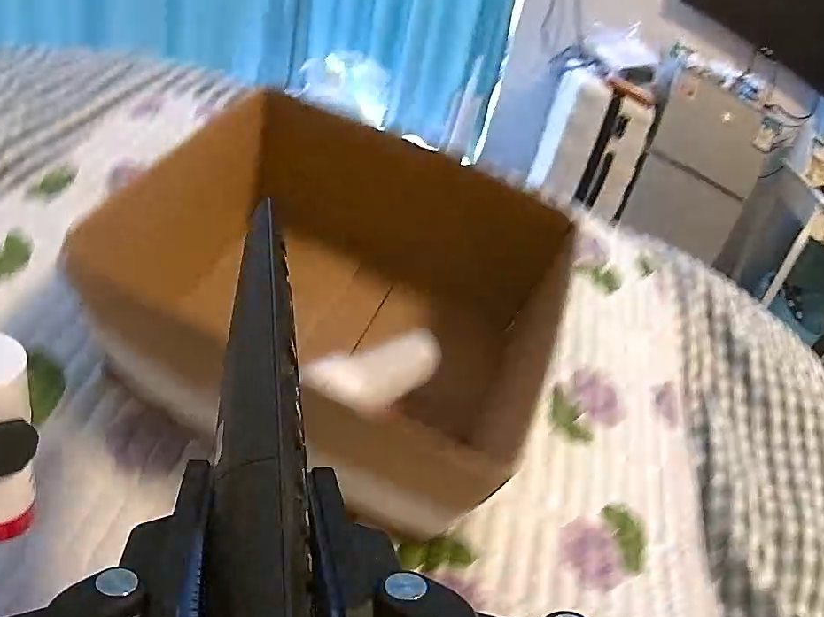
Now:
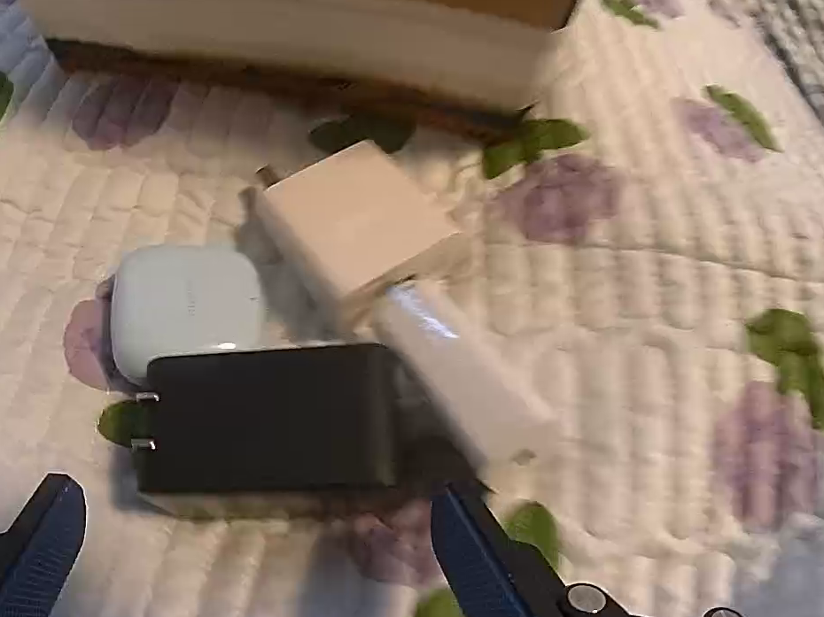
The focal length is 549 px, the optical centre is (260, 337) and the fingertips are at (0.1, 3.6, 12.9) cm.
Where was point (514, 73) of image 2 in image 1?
[433, 524]
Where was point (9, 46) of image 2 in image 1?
[68, 337]
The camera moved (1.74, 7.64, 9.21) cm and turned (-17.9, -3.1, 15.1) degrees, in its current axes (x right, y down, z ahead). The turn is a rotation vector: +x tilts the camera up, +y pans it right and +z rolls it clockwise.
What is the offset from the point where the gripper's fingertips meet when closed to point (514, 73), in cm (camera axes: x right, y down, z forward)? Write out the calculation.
In image 1: (433, 524)
Lens distortion: too large to triangulate
Depth by eye ~ 15.5 cm
Right of the camera ~ 8.6 cm
Down from the camera ~ -9.0 cm
Offset = (right, down, depth) - fingertips = (8.6, -9.0, 15.5) - (0.1, 3.6, 12.9) = (8.5, -12.6, 2.6) cm
Would closing now pinch that exact spot? no
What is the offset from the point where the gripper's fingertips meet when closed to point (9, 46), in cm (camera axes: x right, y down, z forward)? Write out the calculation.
In image 1: (68, 337)
Lens distortion: too large to triangulate
Depth by eye ~ 22.9 cm
Right of the camera ~ -12.8 cm
Down from the camera ~ -14.9 cm
Offset = (right, down, depth) - fingertips = (-12.8, -14.9, 22.9) - (0.1, 3.6, 12.9) = (-12.9, -18.5, 10.0) cm
Would closing now pinch that exact spot? no
